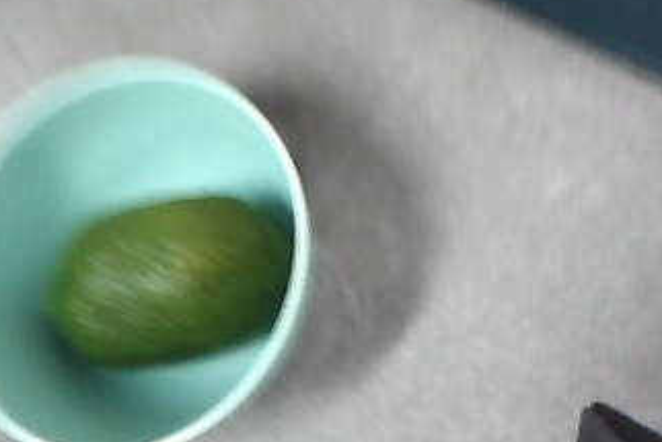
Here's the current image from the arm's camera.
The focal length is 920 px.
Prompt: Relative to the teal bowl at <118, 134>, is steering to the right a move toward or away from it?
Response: away from

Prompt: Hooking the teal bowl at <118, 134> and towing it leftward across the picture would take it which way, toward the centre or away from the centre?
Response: away from the centre

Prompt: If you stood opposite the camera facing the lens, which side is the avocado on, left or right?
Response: right

